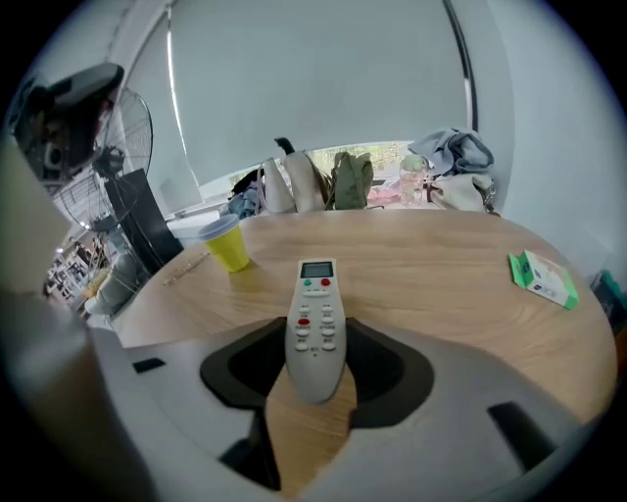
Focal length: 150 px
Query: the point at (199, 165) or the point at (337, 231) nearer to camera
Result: the point at (337, 231)
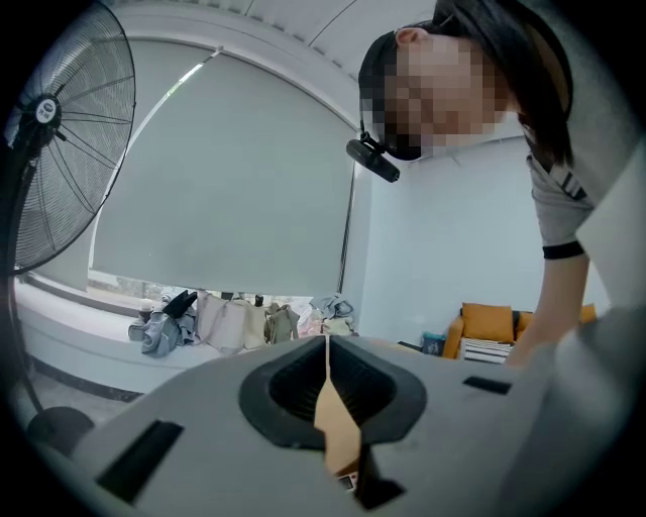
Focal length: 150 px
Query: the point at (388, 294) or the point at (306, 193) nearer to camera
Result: the point at (306, 193)
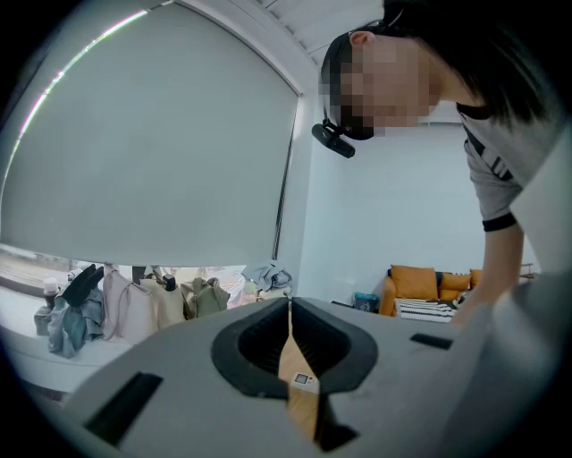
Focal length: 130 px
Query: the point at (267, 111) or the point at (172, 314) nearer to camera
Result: the point at (172, 314)
